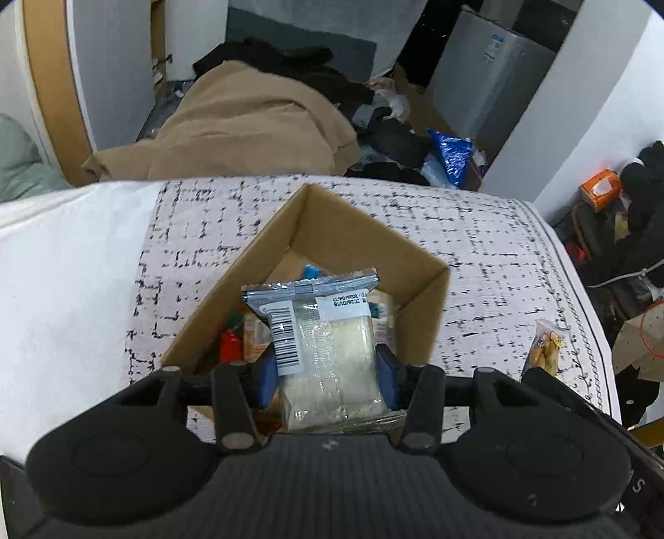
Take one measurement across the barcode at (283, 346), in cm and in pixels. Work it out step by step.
True size ≈ 3.1 cm
Endpoints: (275, 303), (289, 374)
Size in pixels = √((289 − 275)² + (374 − 303)²) = 72 px
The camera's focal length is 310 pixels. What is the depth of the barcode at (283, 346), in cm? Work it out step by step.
Distance = focal length × true size ÷ size in pixels = 310 × 3.1 ÷ 72 = 13.3 cm
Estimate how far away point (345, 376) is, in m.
0.123
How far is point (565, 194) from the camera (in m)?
0.769
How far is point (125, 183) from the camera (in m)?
0.358
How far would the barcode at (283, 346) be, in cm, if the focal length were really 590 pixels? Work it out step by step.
Distance = focal length × true size ÷ size in pixels = 590 × 3.1 ÷ 72 = 25.4 cm
